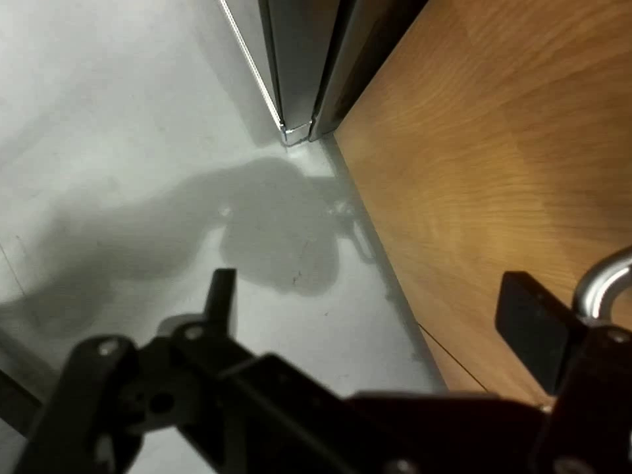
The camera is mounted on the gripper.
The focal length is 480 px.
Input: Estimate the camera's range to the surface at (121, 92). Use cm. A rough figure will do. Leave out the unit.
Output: 91
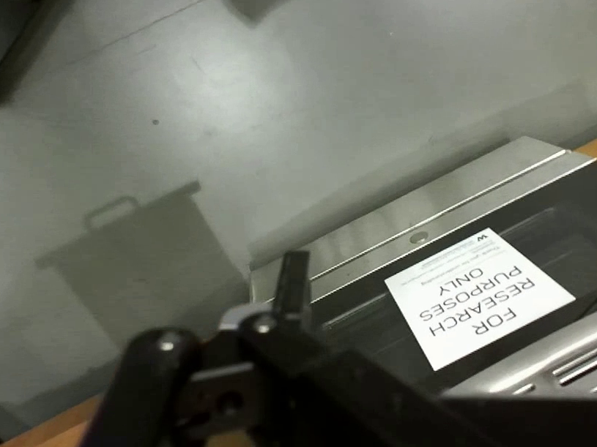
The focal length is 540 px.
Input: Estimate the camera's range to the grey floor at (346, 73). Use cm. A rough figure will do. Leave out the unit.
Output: 124
